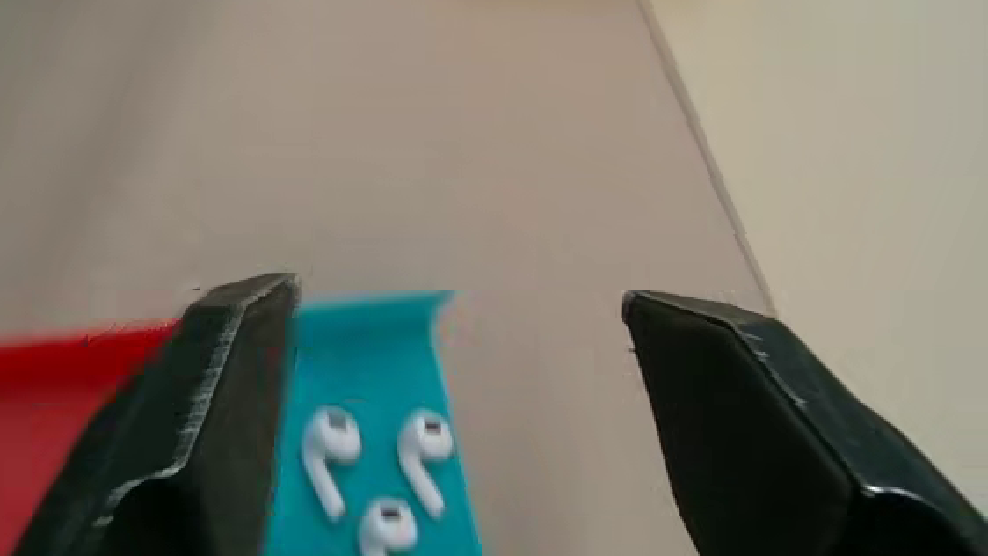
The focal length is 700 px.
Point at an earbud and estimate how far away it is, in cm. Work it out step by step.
Location: (422, 438)
Endpoints: (417, 497), (430, 412)
Size in the image = √((430 - 417)² + (497 - 412)²) = 86 px
Real size ≈ 2.5 cm
Distance from the camera = focal length · real size / size in the image = 700 · 2.5 / 86 = 20.3 cm
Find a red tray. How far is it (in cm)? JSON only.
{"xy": [13, 407], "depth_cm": 18.0}
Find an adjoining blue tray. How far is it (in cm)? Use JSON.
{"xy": [384, 354], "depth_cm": 21.4}
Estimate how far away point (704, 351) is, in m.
0.079
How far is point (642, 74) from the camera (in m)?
0.312
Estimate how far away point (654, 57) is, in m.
0.319
